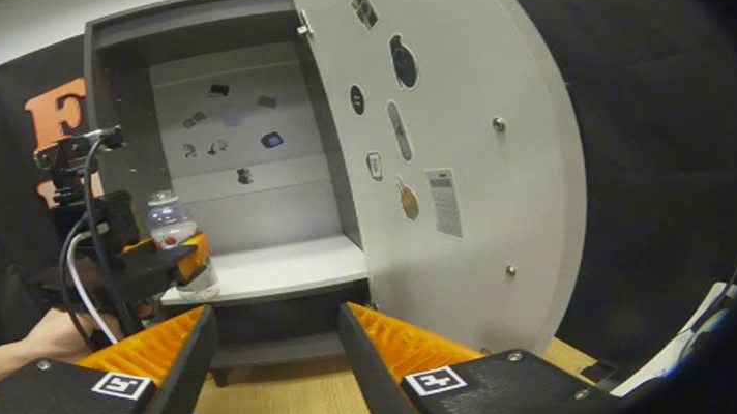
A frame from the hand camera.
Of the pair pixel (x=301, y=386) and pixel (x=331, y=228), the one farther out is pixel (x=331, y=228).
The z-distance from the camera to pixel (x=460, y=373) is 7.8 centimeters.
The difference in camera distance, pixel (x=383, y=342) minus pixel (x=372, y=403), is 2.4 centimeters.
The camera sees pixel (x=300, y=212) at a depth of 78.6 centimeters.
The straight-line distance between pixel (x=331, y=228) and pixel (x=372, y=403) is 74.2 centimeters.
From the lens, pixel (x=439, y=345) is about 10.8 centimeters away.
The direct distance between pixel (x=439, y=345) and pixel (x=300, y=212) works out to 70.9 centimeters.
